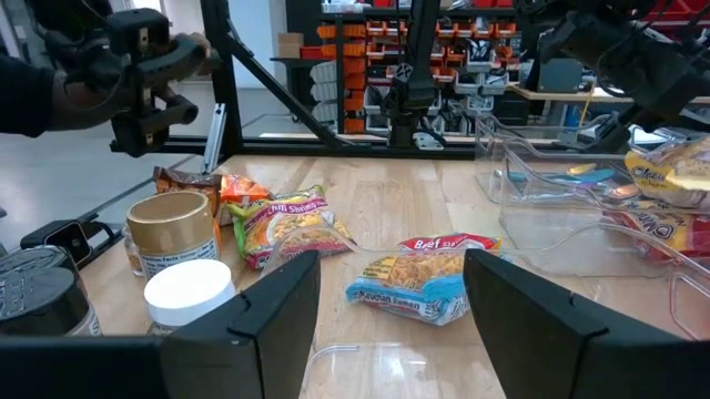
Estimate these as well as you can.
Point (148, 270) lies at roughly 27.9 centimeters from the camera.
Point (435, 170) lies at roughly 68.8 centimeters from the camera.
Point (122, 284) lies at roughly 37.4 centimeters from the camera.
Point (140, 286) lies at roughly 37.0 centimeters from the camera.
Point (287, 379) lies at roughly 7.5 centimeters from the camera.
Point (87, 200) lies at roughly 217.9 centimeters from the camera.
